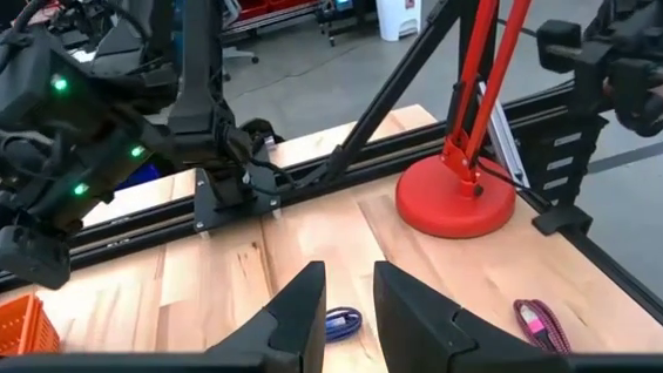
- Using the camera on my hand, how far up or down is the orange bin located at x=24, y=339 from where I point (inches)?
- The TCP, moving up or down in the tool frame to center on the orange bin, needs to go 7.3 in down.
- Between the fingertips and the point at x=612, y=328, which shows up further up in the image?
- In the image, the fingertips appear further up.
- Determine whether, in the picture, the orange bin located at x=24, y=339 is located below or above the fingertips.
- In the picture, the orange bin located at x=24, y=339 is below the fingertips.
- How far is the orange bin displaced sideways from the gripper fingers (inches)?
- The off-center distance of the orange bin from the gripper centerline is 11.7 in left.
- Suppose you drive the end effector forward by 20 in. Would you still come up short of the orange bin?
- No
